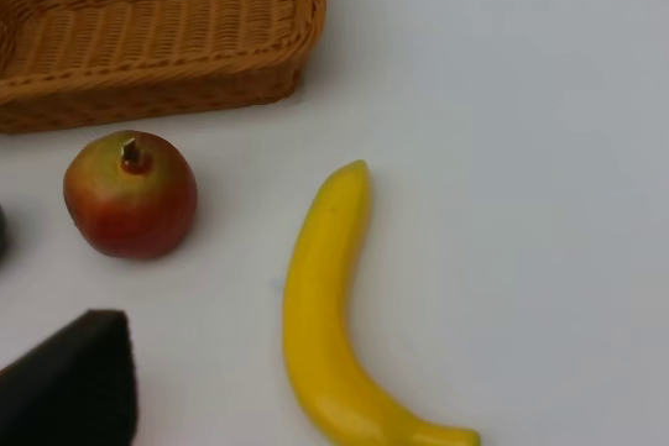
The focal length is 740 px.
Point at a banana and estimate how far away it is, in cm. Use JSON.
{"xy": [325, 323], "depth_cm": 38.7}
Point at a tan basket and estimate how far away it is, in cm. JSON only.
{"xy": [160, 15], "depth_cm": 62.4}
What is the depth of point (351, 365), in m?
0.37
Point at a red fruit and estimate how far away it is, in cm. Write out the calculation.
Pixel: (129, 195)
Edge pixels: (130, 131), (130, 258)
Size in the image = 258 − 131 = 127 px
Actual size ≈ 7.3 cm
Distance = focal length × actual size / size in the image = 740 × 7.3 / 127 = 42.5 cm
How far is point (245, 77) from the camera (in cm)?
49.9
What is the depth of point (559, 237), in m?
0.43
